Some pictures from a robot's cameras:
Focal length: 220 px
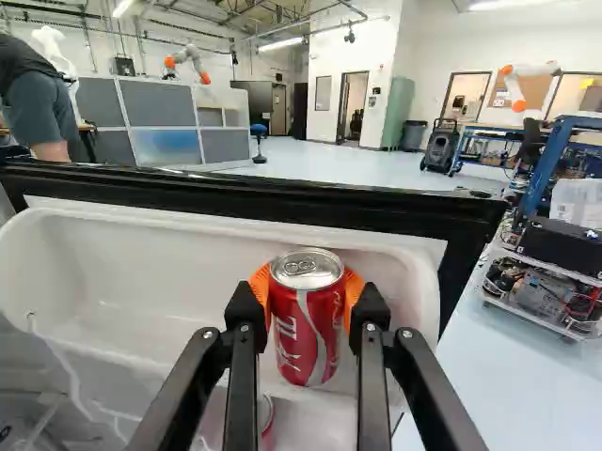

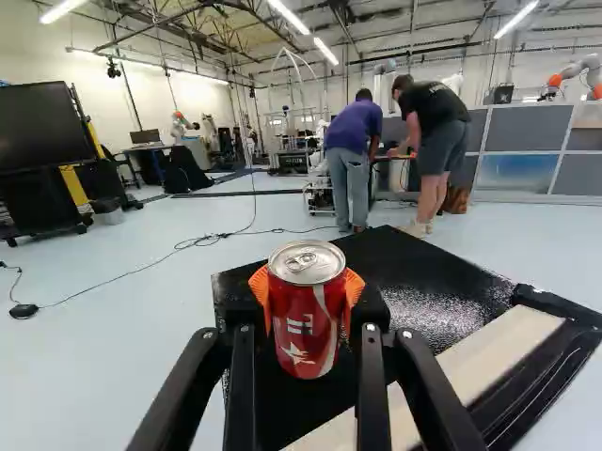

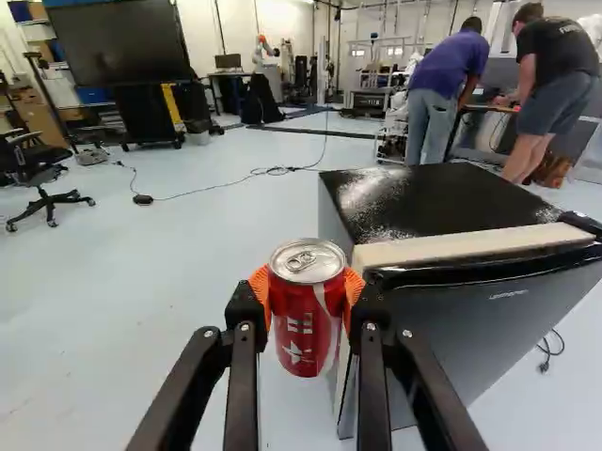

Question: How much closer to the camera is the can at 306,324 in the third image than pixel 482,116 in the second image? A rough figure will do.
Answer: 8ft

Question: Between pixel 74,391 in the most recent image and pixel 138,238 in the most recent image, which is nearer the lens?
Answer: Pixel 74,391 in the most recent image

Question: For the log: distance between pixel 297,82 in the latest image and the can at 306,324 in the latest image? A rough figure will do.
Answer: 29ft

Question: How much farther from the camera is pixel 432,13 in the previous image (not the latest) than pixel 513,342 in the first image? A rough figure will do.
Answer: 16ft

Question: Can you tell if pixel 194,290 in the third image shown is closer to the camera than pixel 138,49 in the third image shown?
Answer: Yes

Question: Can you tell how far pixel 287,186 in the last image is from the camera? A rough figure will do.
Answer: 8ft

